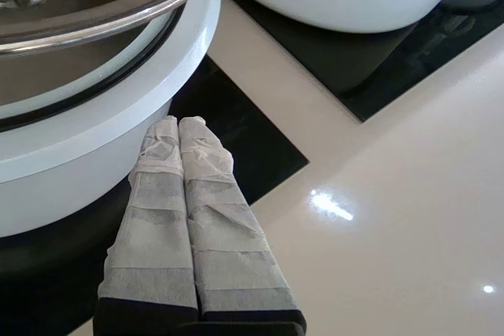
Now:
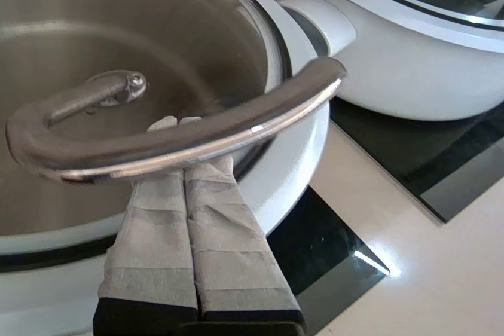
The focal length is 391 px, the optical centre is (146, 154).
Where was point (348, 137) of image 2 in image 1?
[284, 50]
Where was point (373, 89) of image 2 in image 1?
[308, 0]
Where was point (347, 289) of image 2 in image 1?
[272, 183]
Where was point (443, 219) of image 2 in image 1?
[366, 122]
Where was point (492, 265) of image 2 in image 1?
[405, 160]
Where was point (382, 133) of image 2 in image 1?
[316, 46]
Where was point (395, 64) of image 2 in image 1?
out of view
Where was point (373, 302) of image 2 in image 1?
[295, 193]
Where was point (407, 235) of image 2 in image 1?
[332, 136]
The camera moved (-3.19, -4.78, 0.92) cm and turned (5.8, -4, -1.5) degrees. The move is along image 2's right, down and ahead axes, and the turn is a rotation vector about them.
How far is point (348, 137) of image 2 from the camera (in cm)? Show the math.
In image 1: (284, 50)
Lens distortion: small
Corrected for the turn = (284, 50) rotated by (-5.8, 4, 1.5) degrees = (314, 93)
Disparity in y = 93 − 137 = -44 px
Pixels from centre = 93 − 154 = -61 px
Depth = (focal length × move down − pixels from centre × move ahead) / disparity = (391 × (-4.78) − (-61) × 0.92) / (-44) = (-1868.98 − (-56.12)) / (-44) = -1812.86 / (-44) = 41.2 cm
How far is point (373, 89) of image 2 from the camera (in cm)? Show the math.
In image 1: (308, 0)
Lens distortion: small
Corrected for the turn = (308, 0) rotated by (-5.8, 4, 1.5) degrees = (338, 45)
Disparity in y = 45 − 89 = -44 px
Pixels from centre = 45 − 154 = -109 px
Depth = (focal length × move down − pixels from centre × move ahead) / disparity = (391 × (-4.78) − (-109) × 0.92) / (-44) = (-1868.98 − (-100.28)) / (-44) = -1768.7 / (-44) = 40.2 cm
